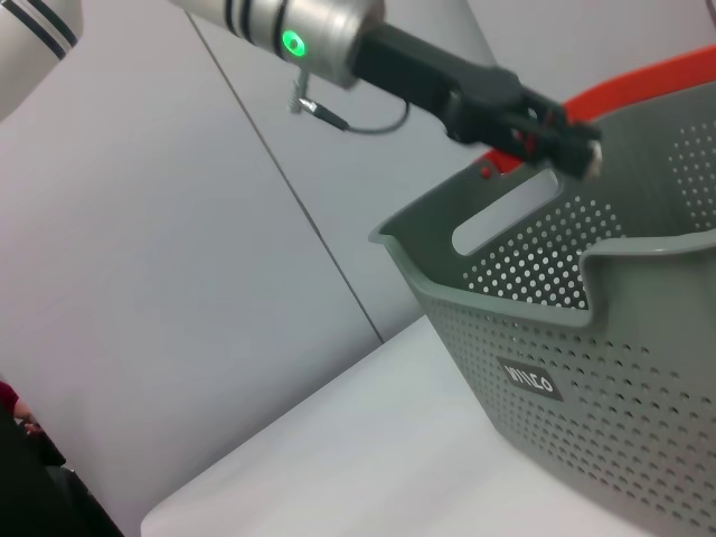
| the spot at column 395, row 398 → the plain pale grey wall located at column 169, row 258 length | 32.5 cm |
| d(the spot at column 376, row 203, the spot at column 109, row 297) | 35.5 cm |
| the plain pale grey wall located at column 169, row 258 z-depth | 82.2 cm |
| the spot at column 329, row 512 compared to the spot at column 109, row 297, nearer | the spot at column 329, row 512 |
